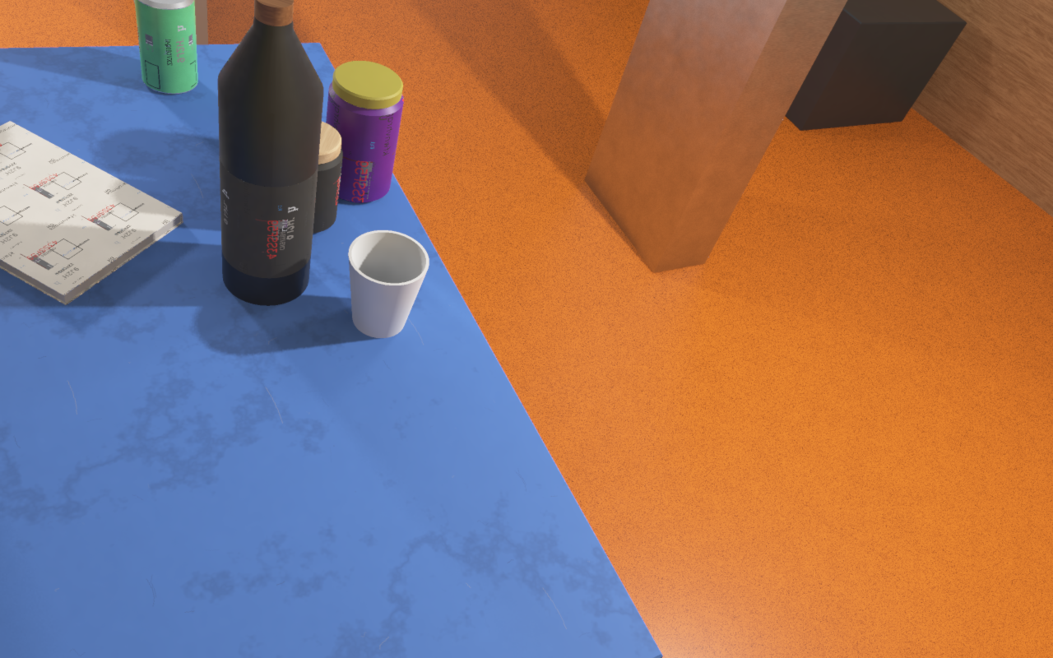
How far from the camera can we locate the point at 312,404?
0.79 m

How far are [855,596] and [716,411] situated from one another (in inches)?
18.99

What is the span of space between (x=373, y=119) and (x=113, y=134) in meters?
0.32

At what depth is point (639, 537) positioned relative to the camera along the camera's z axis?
1.63 m

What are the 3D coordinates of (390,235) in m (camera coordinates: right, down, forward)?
(-0.138, -0.095, 0.842)

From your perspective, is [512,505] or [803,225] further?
[803,225]

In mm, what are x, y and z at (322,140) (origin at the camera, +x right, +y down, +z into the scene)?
(-215, -200, 877)

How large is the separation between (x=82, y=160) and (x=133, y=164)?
0.175ft

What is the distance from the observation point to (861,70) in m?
2.84

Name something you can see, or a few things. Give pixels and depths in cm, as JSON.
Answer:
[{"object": "bottle", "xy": [268, 159], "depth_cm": 72.2}, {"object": "book", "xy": [69, 217], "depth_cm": 85.0}]

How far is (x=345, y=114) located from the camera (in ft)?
2.97

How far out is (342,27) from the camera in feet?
8.74

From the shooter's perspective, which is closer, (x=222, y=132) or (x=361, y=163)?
(x=222, y=132)

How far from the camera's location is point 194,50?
3.385ft

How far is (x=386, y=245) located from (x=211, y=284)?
18.6cm

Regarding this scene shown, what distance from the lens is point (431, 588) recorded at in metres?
0.69

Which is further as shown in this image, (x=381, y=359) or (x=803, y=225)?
(x=803, y=225)

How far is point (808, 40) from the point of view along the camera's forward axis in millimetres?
1782
